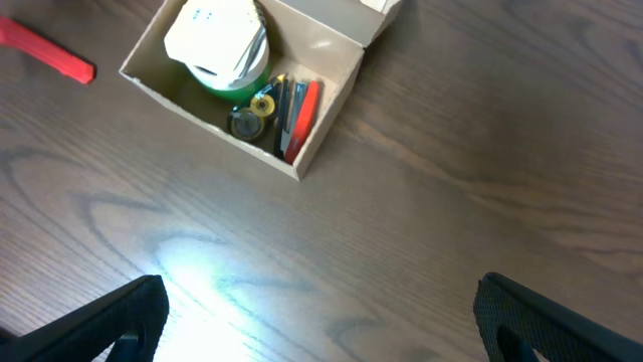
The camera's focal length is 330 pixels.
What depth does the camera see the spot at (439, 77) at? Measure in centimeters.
About 41.1 cm
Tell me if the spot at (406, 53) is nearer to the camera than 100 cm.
Yes
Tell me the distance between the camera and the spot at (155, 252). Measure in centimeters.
About 37.9 cm
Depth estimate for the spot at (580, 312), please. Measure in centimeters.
About 37.9 cm
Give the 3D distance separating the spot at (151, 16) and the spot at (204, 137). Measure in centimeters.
About 17.4 cm
